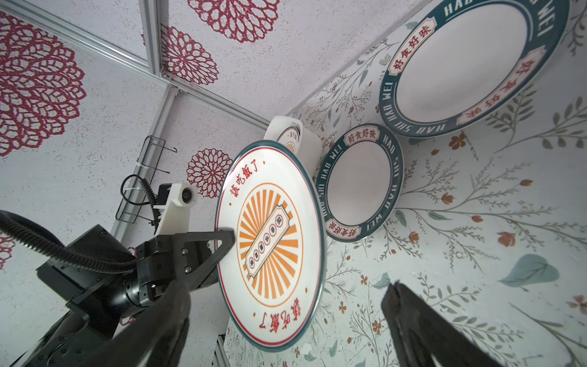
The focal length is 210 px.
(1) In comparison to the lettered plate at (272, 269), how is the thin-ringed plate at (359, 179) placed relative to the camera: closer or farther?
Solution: farther
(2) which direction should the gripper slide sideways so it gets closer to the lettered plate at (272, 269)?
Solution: left
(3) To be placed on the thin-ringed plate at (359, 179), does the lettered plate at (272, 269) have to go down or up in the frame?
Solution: up
